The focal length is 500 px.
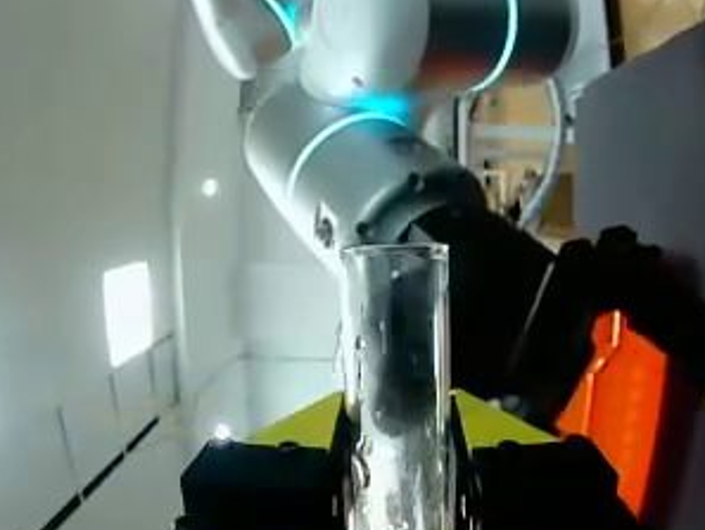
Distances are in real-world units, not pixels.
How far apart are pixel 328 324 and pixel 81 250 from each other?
3175 mm

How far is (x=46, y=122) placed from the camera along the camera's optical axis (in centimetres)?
211.5

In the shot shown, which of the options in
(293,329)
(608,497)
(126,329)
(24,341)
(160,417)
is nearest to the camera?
(608,497)

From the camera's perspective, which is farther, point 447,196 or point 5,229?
point 5,229

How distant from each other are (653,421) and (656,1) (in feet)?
5.643

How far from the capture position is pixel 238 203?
17.365ft

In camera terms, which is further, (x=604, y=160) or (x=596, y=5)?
(x=596, y=5)

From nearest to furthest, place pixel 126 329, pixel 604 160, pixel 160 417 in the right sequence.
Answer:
pixel 604 160
pixel 126 329
pixel 160 417

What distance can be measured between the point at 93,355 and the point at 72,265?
562 mm

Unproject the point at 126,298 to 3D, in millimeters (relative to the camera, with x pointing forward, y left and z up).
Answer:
(3051, 1464, -244)

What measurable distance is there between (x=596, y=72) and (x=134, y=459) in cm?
351.1

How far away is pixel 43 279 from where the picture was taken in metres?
2.181

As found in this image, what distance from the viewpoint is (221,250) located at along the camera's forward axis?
4.868m

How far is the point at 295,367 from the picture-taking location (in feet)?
18.006

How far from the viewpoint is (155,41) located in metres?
3.272

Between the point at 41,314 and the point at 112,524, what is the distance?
1.406 meters

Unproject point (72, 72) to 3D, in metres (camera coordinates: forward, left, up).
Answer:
(2.281, 1.542, 0.982)

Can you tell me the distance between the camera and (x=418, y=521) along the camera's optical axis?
117 mm

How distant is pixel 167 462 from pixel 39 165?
2466 millimetres

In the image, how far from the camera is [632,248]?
0.164 meters

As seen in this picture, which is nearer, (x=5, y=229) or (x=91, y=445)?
(x=5, y=229)

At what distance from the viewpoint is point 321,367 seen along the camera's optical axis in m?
5.469

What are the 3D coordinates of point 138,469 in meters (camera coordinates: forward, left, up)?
(3.066, 1.480, -1.432)
